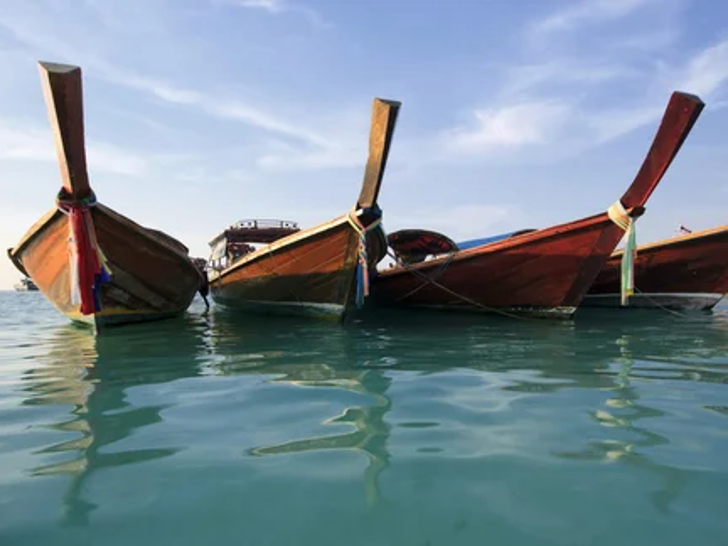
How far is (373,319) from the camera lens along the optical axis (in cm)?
1036

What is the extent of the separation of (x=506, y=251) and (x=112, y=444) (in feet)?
25.7

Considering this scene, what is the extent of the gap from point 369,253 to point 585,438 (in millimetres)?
6096

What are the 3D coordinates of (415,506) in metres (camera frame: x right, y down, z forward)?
(0.19, 0.83, 1.79)

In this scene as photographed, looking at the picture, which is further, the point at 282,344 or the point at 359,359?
the point at 282,344

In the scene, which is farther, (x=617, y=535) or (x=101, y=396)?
(x=101, y=396)

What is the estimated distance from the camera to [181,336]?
792 cm

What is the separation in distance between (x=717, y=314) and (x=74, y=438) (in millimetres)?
13019

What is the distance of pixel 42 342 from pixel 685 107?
10.0 metres

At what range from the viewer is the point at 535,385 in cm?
376

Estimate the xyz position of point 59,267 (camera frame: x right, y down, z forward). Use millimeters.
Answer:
(-5080, -96, 8776)

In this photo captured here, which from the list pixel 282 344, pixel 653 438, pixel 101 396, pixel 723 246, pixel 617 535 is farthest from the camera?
pixel 723 246

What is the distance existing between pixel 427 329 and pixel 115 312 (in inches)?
207

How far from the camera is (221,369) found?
186 inches

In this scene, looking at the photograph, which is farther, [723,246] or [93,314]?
[723,246]

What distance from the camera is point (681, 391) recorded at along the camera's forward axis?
3401 mm

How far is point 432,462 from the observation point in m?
2.18

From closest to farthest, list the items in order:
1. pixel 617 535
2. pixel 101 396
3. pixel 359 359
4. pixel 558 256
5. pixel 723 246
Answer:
pixel 617 535 → pixel 101 396 → pixel 359 359 → pixel 558 256 → pixel 723 246

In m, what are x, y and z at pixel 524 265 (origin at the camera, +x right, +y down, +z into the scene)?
(3.01, -0.14, 9.28)

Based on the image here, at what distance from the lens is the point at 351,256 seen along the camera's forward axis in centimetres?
822

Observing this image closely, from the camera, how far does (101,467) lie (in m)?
2.27

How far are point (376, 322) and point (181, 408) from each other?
21.0 ft

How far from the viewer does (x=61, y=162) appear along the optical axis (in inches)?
244
